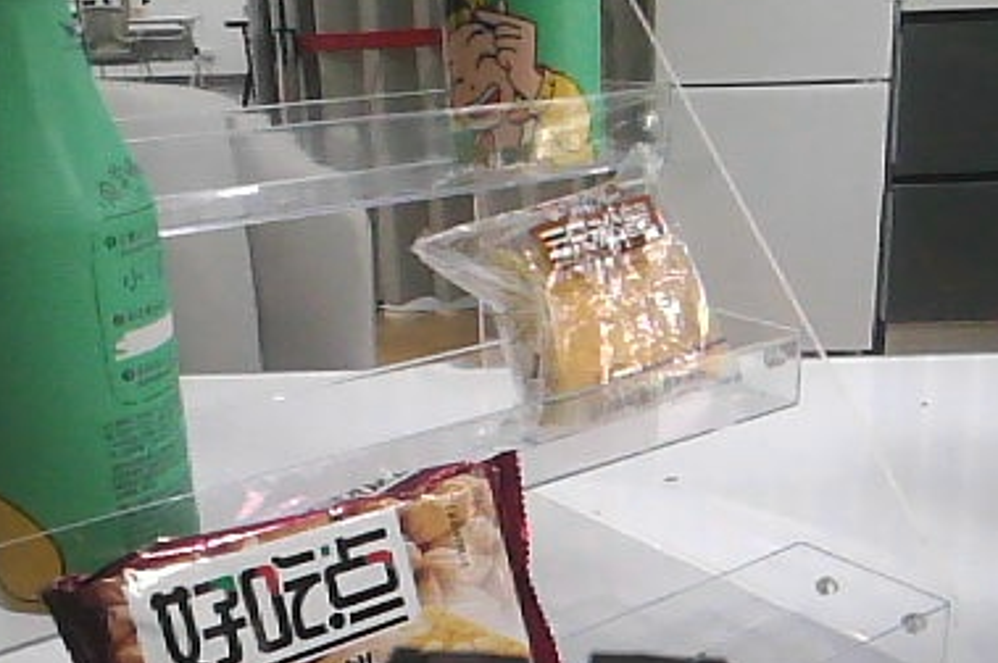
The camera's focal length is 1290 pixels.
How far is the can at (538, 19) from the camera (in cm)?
51.8
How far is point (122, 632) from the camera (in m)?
0.331
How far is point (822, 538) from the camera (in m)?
0.646
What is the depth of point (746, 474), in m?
0.730
